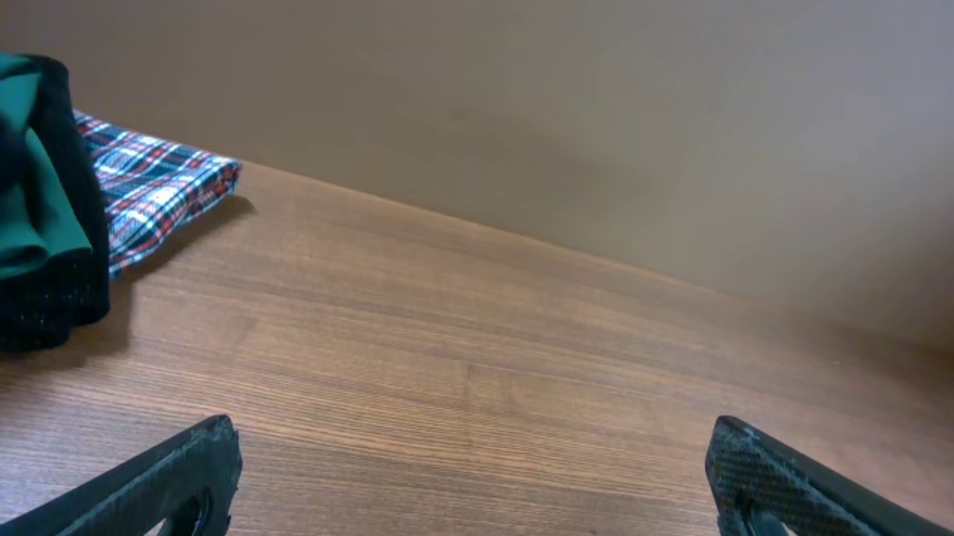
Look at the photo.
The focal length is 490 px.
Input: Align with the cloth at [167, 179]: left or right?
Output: left
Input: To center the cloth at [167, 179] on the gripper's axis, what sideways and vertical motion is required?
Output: left: 26 cm, down: 4 cm
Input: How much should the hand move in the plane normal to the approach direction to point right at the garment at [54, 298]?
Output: left: 23 cm, down: 6 cm
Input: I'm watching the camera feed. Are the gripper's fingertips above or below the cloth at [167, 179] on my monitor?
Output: below
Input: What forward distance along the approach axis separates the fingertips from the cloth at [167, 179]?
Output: 32 cm
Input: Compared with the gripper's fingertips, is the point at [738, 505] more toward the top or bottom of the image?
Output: bottom
